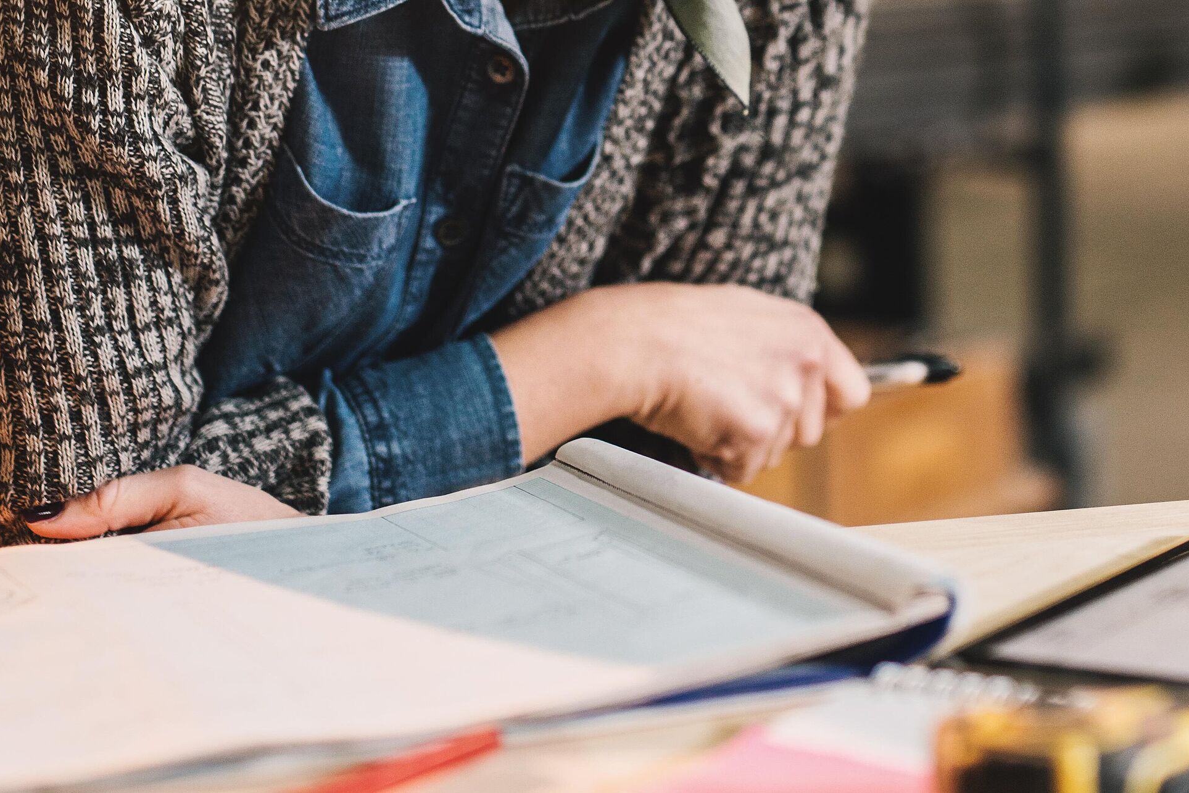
i need the depth for the rolled-up denim sleeve at [419, 427]
I need it in inches. No need to be exact.
37 inches
